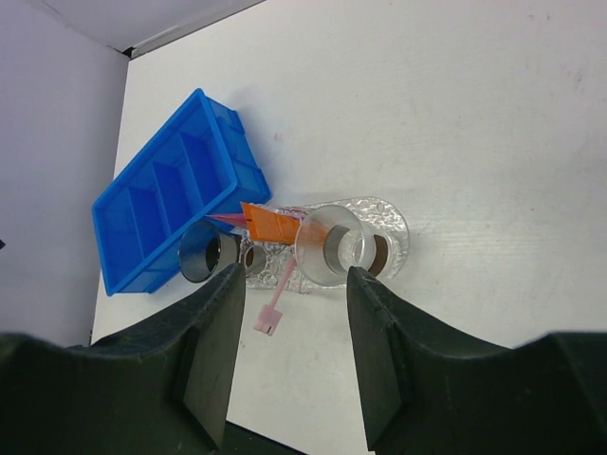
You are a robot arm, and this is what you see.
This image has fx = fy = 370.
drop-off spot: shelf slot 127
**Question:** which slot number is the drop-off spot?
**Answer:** the drop-off spot is slot 127.

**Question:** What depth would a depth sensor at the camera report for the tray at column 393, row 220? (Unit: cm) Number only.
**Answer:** 45.6

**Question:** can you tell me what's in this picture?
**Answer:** a black gripper is over a white surface with a blue divided container and a clear holder carrying cups and a few pink and orange items.

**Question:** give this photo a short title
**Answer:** assorted items on a white table

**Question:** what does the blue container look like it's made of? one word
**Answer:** plastic

